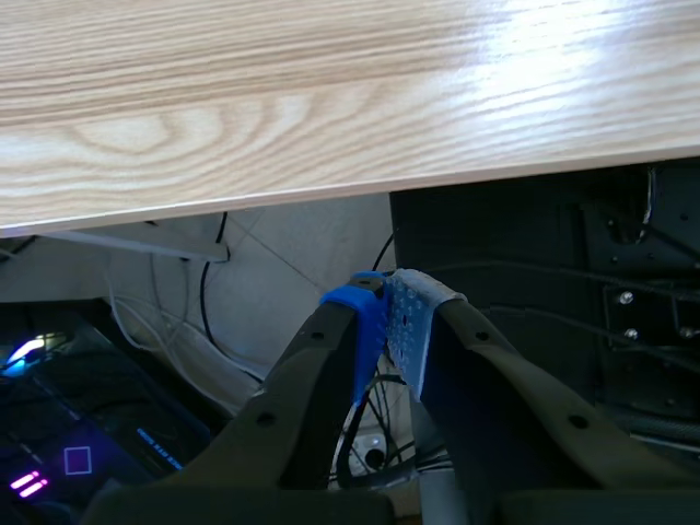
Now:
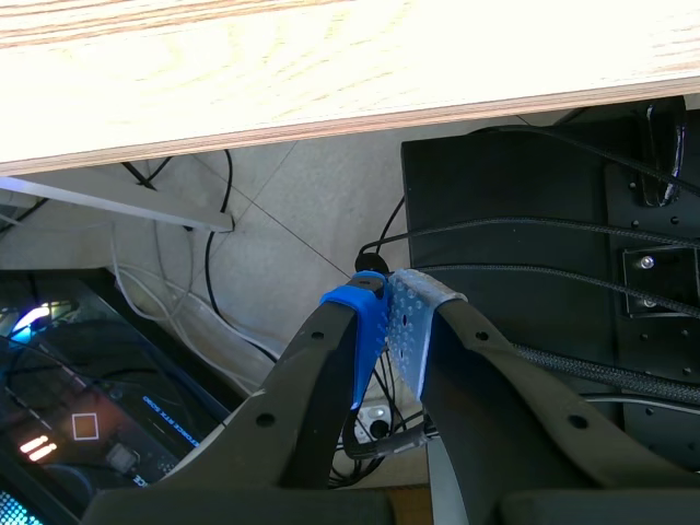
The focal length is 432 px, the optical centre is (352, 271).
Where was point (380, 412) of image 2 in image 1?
[375, 441]
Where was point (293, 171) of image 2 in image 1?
hidden
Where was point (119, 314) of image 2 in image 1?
[114, 345]
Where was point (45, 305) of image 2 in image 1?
[40, 337]
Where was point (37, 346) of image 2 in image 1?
[31, 378]
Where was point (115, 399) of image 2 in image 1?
[108, 432]
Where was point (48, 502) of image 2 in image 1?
out of view
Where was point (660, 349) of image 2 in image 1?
[643, 381]
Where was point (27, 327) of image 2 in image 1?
[21, 359]
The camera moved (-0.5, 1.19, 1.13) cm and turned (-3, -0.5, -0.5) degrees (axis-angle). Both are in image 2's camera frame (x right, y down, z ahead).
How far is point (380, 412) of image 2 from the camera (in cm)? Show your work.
Same point in image 1: (375, 441)
Lens distortion: small
With the camera's turn undone = (375, 441) rotated by (3, 0.5, 0.5) degrees = (377, 416)
Disparity in y = 416 - 412 = 4 px, too small to triangulate
Depth by eye ~ 83.4 cm
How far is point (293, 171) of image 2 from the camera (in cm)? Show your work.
Same point in image 1: hidden, so can't triangulate
Depth by eye ~ 87.4 cm
